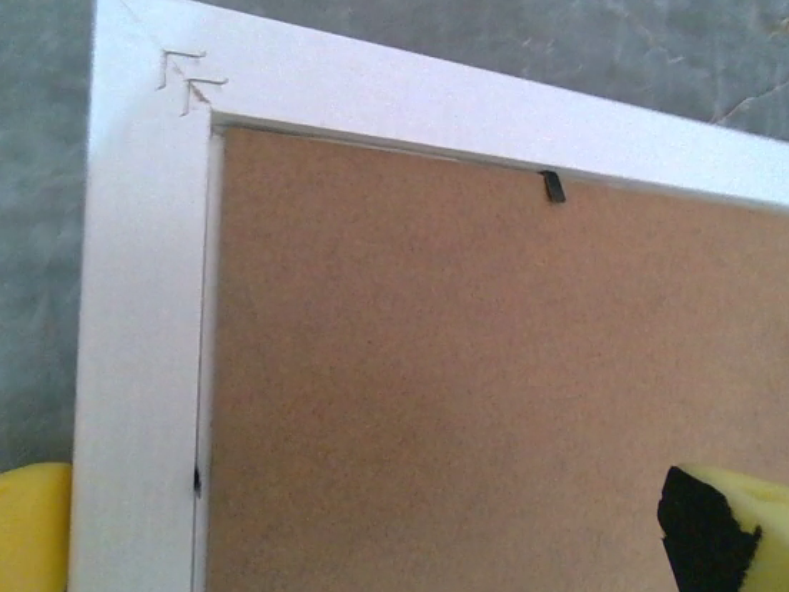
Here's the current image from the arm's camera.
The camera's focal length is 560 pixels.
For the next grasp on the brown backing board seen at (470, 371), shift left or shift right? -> right
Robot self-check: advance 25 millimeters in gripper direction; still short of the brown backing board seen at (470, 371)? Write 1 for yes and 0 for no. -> 1
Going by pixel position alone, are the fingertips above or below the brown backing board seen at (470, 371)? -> below
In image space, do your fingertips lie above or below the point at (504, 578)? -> above
